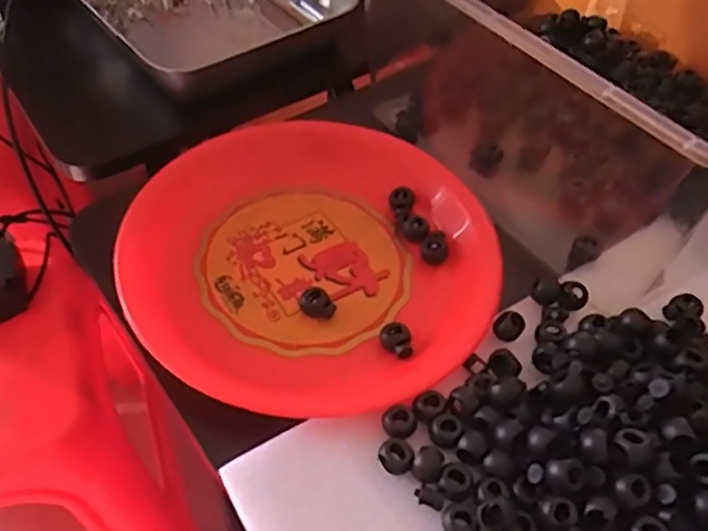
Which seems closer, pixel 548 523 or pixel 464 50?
pixel 548 523

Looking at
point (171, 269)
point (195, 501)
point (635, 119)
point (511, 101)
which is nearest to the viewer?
point (635, 119)

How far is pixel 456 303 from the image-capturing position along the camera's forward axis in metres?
0.400

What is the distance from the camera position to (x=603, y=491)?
309 millimetres

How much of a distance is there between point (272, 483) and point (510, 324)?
0.524ft

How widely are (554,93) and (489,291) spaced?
0.211m

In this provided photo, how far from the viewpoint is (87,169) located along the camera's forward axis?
1.557 ft

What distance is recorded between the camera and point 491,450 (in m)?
0.328

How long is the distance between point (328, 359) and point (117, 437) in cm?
48.6

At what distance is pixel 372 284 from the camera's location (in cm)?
41.5

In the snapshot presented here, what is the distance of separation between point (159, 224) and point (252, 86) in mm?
181

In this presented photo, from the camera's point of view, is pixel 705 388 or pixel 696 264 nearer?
pixel 705 388

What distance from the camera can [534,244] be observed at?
1.495ft

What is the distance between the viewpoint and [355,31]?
565 millimetres

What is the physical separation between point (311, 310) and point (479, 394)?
0.108 m

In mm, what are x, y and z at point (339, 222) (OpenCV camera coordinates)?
(-10, -30, 447)

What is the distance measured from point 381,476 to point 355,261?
0.145 metres

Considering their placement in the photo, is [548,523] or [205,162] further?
[205,162]

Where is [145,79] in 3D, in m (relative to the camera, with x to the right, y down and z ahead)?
(-0.177, -0.157, 0.543)

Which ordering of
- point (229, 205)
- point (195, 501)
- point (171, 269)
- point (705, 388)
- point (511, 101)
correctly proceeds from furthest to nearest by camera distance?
point (195, 501) > point (511, 101) > point (229, 205) > point (171, 269) > point (705, 388)

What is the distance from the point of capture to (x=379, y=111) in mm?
532

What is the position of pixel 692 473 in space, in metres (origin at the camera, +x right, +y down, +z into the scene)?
(0.157, 0.096, 0.315)

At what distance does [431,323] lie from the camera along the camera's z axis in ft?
1.297
